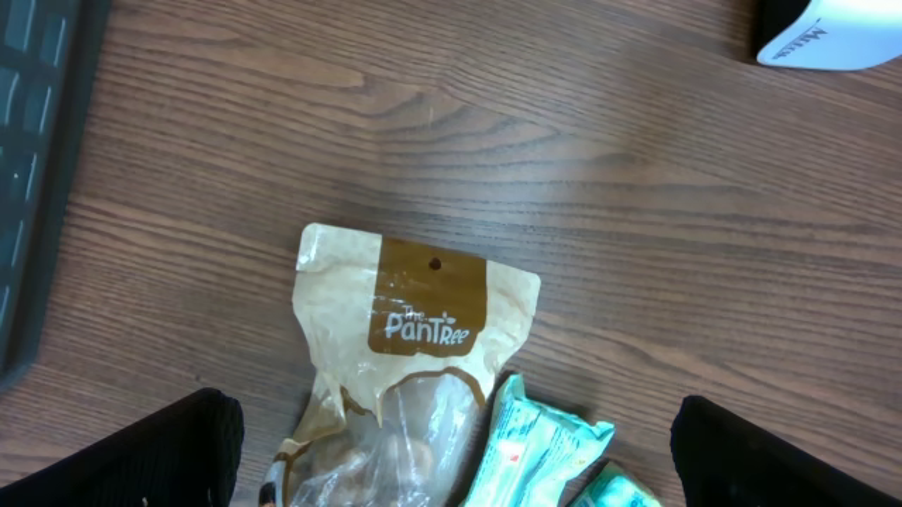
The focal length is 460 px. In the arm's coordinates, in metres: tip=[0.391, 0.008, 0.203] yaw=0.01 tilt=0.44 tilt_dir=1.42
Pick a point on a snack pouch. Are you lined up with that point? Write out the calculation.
Snack pouch: at (415, 310)
Going straight down, the gripper lands at: (429, 310)
Error right in the picture: about -0.008 m
Error up in the picture: about 0.000 m
Picture right, in the arm's axes = (cos(yaw), sin(yaw)) = (cos(0.01), sin(0.01)) = (1.000, 0.010)
Picture up, in the arm's axes = (-sin(yaw), cos(yaw)) = (-0.010, 1.000)
Move = error right * picture right + error up * picture up = -0.008 * (1.000, 0.010) + 0.000 * (-0.010, 1.000) = (-0.008, 0.000) m
New position = tip + move = (0.391, 0.008) + (-0.008, 0.000) = (0.383, 0.008) m
Length of the move = sqrt((-0.008)^2 + 0.000^2) = 0.008 m
Lined up (within 0.02 m)? 0.008 < 0.02, so yes
